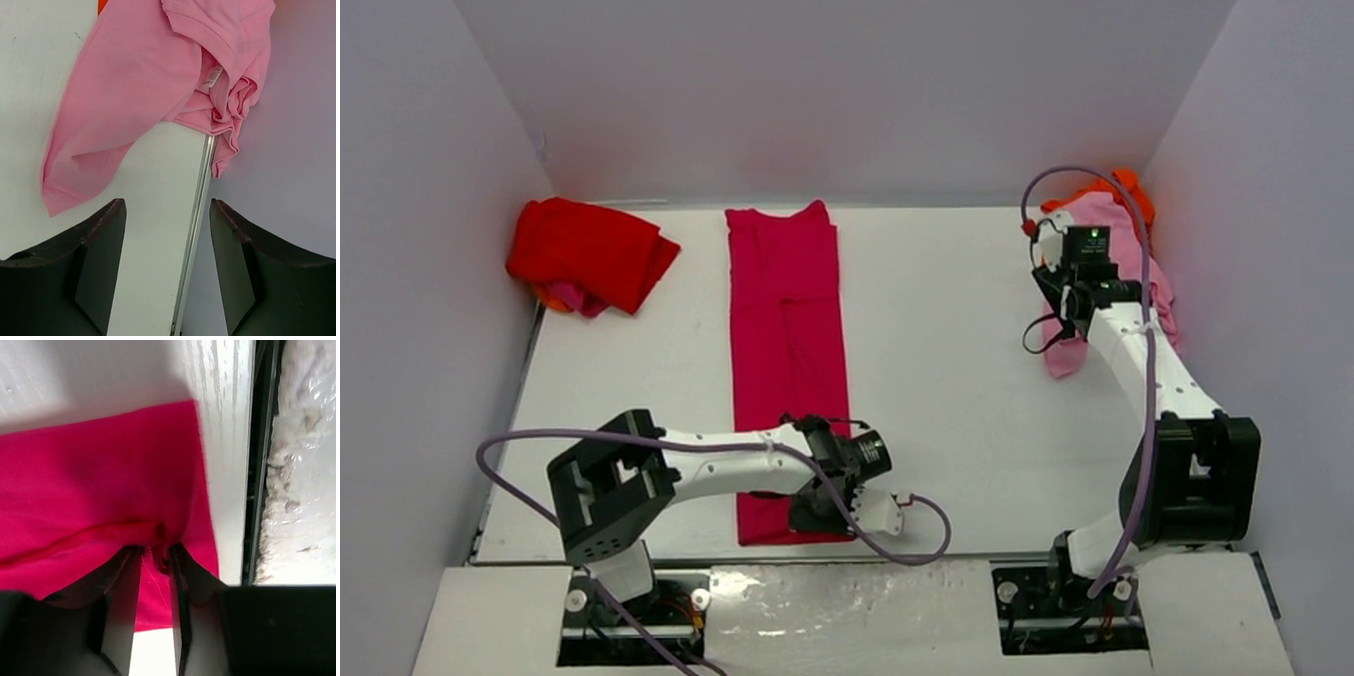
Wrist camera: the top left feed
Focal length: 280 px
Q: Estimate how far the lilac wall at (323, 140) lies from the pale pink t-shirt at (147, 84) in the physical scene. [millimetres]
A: 205 mm.
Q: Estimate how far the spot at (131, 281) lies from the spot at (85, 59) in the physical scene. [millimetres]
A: 255 mm.
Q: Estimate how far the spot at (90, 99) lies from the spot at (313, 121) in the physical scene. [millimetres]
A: 250 mm.
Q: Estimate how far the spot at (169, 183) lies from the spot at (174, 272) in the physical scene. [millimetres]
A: 128 mm.
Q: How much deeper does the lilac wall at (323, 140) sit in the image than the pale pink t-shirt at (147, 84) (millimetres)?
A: 44 mm.
